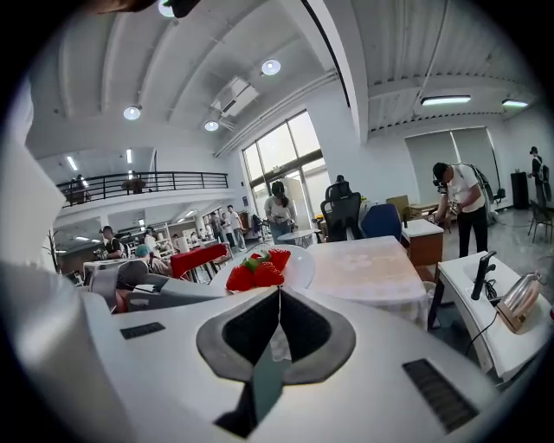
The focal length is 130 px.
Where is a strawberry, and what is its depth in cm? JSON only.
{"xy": [266, 276], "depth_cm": 12.8}
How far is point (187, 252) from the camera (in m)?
1.816
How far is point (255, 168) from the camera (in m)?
5.551
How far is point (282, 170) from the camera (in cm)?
489.4
